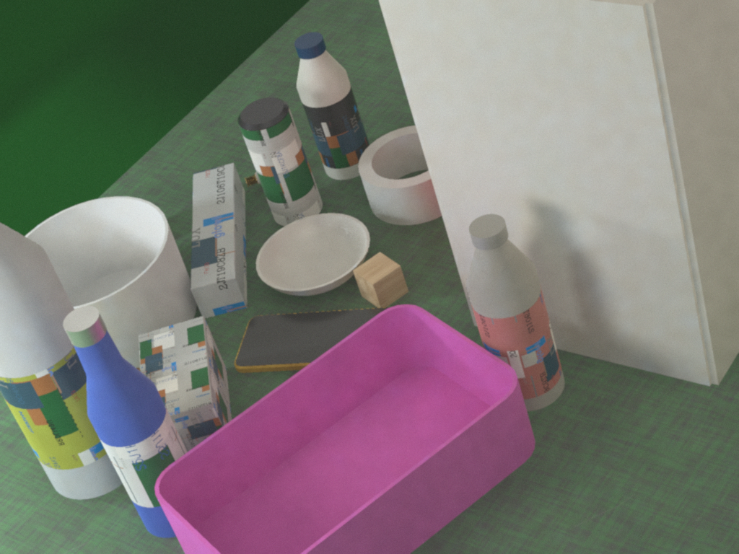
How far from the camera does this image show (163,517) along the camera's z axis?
1398 mm

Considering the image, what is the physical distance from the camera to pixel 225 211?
66.46 inches

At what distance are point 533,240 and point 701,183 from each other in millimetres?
167

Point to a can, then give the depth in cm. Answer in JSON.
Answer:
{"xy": [280, 160], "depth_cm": 164.7}

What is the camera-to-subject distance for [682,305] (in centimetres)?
133.8

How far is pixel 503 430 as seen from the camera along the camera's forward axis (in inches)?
52.81

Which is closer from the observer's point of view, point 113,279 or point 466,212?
point 466,212

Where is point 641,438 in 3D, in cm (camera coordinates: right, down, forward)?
(22.5, 13.4, 136.1)

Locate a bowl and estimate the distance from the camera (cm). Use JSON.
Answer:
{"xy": [313, 254], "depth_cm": 165.7}

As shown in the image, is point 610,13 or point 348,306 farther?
point 348,306

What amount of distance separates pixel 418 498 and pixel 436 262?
351 millimetres

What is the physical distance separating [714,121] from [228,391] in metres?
0.529

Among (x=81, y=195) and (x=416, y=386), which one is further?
(x=81, y=195)

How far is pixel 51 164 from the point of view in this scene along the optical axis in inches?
77.37

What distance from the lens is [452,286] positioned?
5.151ft

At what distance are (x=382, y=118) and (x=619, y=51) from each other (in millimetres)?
647

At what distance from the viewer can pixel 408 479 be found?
4.248 feet

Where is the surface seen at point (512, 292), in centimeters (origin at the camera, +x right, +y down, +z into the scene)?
(11.6, 1.3, 133.6)

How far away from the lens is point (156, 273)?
1.566 meters
